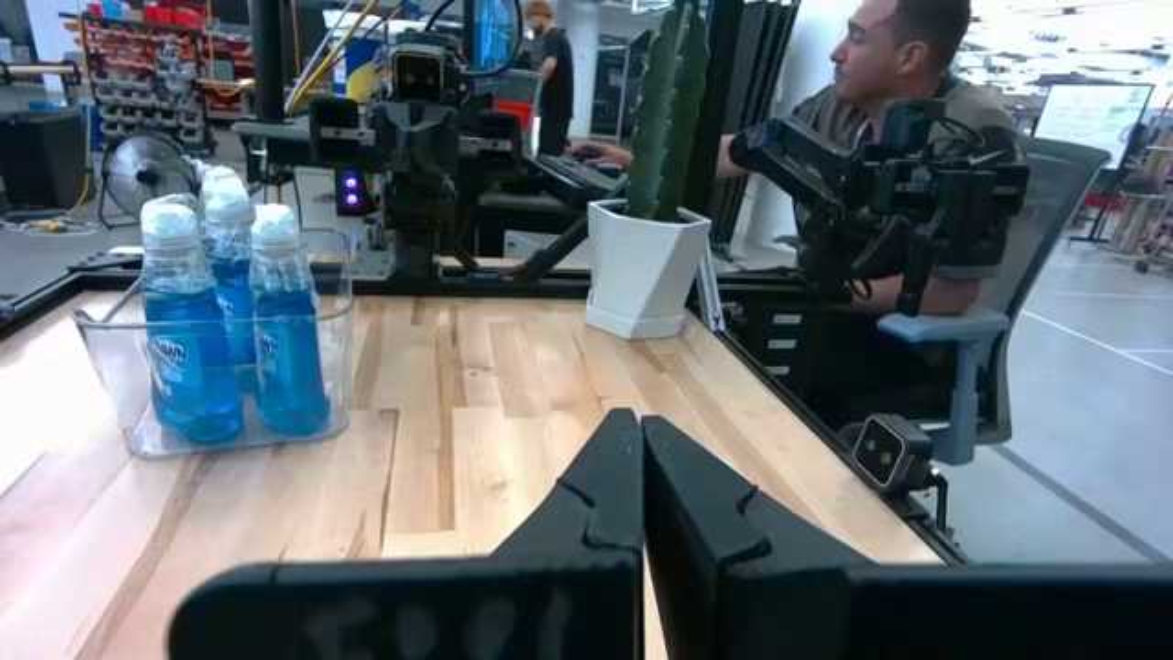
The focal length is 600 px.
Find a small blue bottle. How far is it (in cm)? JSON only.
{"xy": [290, 391], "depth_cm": 41.9}
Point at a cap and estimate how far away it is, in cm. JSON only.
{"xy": [169, 219], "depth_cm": 37.2}
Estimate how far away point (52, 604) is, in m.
0.295
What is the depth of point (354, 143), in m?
0.536
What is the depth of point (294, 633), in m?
0.036
